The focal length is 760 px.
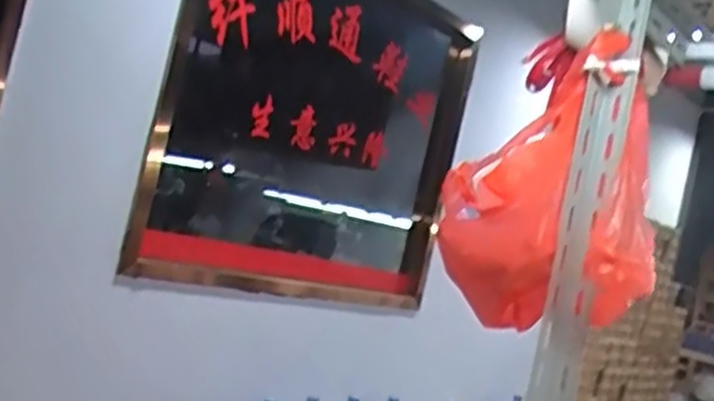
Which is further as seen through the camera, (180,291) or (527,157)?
(180,291)

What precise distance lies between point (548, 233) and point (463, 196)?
0.365 feet

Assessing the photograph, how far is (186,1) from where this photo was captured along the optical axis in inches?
100.48

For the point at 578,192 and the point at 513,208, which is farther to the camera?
the point at 578,192

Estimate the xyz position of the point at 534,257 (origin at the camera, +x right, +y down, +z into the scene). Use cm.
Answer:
(15.8, 5.1, 67.2)

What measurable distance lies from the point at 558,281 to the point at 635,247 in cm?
9.8

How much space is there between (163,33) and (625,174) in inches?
75.99

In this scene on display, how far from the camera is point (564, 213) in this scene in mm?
710

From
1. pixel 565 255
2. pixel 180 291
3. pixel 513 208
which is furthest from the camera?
pixel 180 291

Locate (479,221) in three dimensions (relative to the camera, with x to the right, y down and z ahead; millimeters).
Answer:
(103, 18, 635)

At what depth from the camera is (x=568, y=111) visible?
28.39 inches

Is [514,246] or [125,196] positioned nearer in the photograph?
[514,246]

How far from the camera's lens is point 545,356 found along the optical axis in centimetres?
71.4

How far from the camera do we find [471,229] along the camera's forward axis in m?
0.646

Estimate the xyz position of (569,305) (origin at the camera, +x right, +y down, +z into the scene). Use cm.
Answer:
(20.0, 9.9, 71.1)

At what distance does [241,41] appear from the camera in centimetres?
287.3

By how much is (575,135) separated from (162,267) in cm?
222.4

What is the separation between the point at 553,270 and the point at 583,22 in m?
0.251

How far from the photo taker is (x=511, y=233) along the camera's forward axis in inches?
25.48

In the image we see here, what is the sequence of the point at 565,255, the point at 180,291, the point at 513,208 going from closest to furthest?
the point at 513,208
the point at 565,255
the point at 180,291

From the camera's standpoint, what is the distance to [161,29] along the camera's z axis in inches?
91.52

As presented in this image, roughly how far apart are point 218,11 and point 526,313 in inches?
83.65

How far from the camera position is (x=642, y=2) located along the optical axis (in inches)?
28.73
